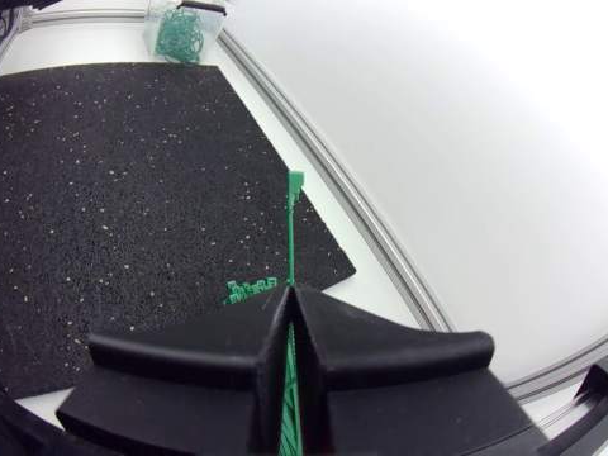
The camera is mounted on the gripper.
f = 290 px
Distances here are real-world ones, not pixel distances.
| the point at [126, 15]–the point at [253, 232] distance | 851 mm |
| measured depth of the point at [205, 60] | 649 mm |
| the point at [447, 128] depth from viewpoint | 417 mm |
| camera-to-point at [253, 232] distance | 400 mm |
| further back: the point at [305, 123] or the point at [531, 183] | The point at [305, 123] |
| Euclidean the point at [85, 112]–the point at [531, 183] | 725 mm |
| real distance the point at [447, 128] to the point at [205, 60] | 625 mm |
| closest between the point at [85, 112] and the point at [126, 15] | The point at [85, 112] |
